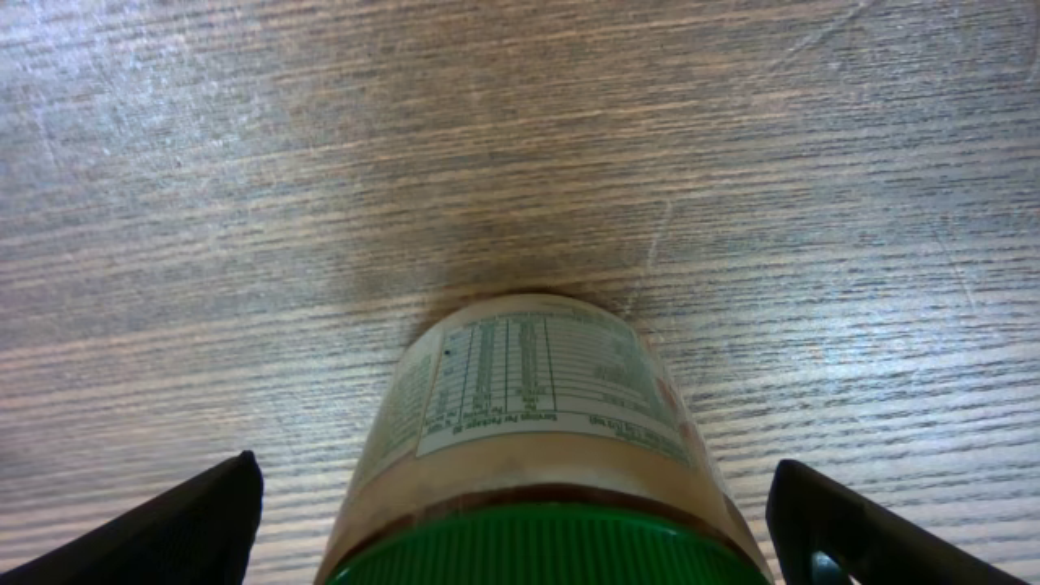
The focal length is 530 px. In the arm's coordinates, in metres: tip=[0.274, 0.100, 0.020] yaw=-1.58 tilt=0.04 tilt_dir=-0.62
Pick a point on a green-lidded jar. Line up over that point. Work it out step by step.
Green-lidded jar: at (537, 480)
Going straight down, the gripper lands at: (511, 384)
Gap right in the picture ~ 0.003 m
Gap up in the picture ~ 0.020 m (as if seen from straight overhead; perspective puts the point's pixel below the landing spot)
Picture right, in the arm's axes = (cos(yaw), sin(yaw)) = (cos(-1.58), sin(-1.58)) = (-0.009, -1.000)
Picture up, in the arm's axes = (-sin(yaw), cos(yaw)) = (1.000, -0.009)
Move = gap right * picture right + gap up * picture up = 0.003 * (-0.009, -1.000) + 0.020 * (1.000, -0.009) = (0.020, -0.003) m
Target = tip + move = (0.274, 0.100) + (0.020, -0.003) = (0.294, 0.097) m
Distance to move = sqrt(0.020**2 + (-0.003)**2) = 0.02022 m
Lined up to begin with (within 0.02 m)? 0.02022 >= 0.02, so no
